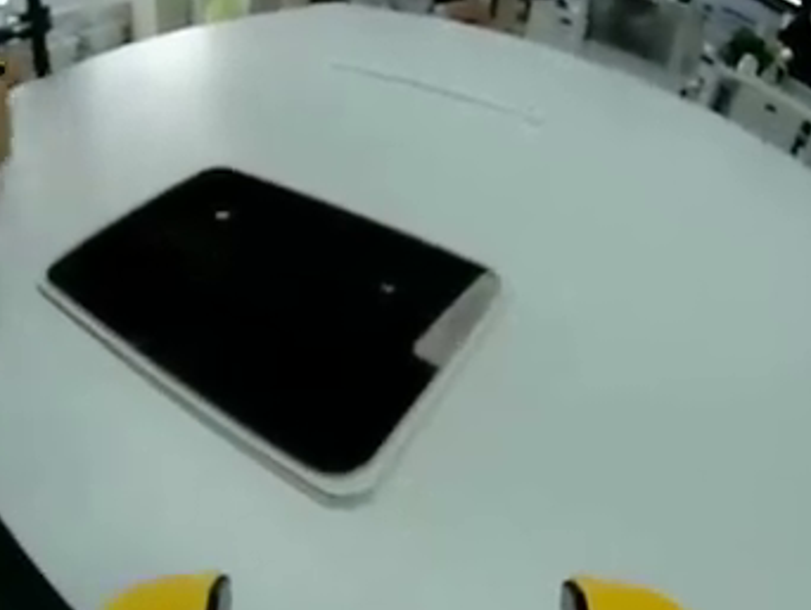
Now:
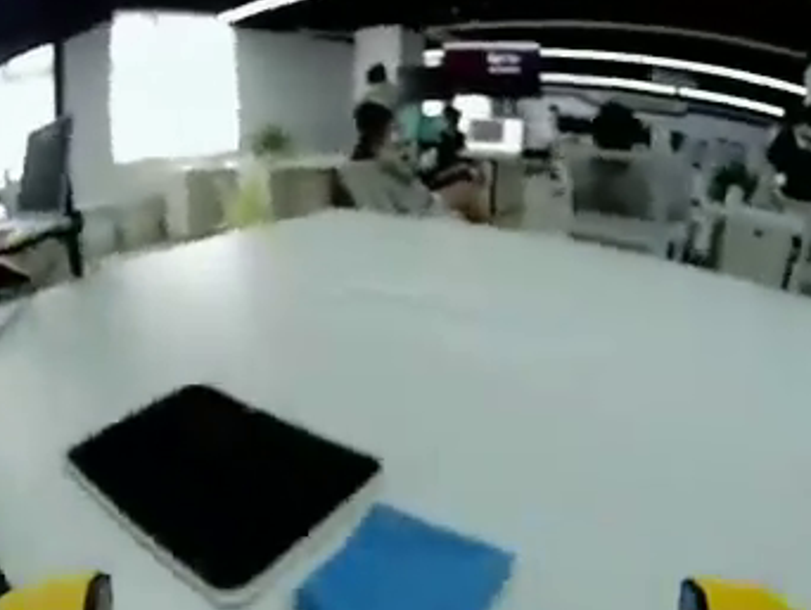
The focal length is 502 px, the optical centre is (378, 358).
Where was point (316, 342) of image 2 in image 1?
[360, 125]
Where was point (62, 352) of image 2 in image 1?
[33, 149]
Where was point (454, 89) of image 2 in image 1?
out of view
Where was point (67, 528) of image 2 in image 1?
[59, 380]
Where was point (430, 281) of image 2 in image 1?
[470, 76]
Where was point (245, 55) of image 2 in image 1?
out of view
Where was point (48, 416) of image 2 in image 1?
[19, 226]
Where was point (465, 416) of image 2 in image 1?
[565, 226]
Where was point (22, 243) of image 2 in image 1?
out of view
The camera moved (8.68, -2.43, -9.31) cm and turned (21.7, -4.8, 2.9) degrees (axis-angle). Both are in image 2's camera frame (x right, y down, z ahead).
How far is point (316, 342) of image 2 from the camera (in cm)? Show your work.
Same point in image 1: (360, 125)
Lens distortion: too large to triangulate
Depth by eye ≈ 58.0 cm
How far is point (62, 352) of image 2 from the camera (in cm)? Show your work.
Same point in image 1: (33, 149)
Lens distortion: too large to triangulate
Depth by eye ≈ 56.0 cm
